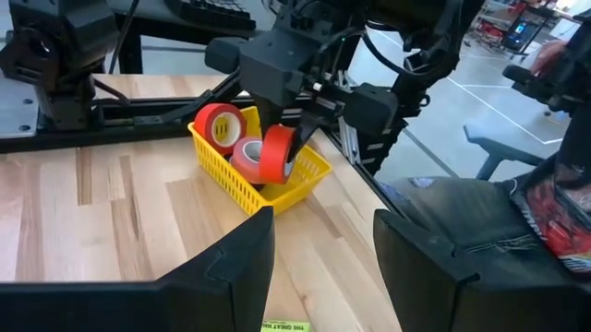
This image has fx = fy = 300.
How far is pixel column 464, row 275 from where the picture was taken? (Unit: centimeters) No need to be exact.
It's roughly 6 centimeters from the lens.
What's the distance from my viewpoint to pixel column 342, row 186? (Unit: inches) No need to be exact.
Roughly 17 inches from the viewpoint.
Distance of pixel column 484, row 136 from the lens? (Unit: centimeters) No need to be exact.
Pixel column 484, row 136 sits about 70 centimeters away.
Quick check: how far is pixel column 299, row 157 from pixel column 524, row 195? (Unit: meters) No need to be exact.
I get 0.52 meters.
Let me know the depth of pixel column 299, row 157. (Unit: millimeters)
The depth is 377 millimeters.
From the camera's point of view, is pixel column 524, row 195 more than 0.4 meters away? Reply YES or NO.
YES
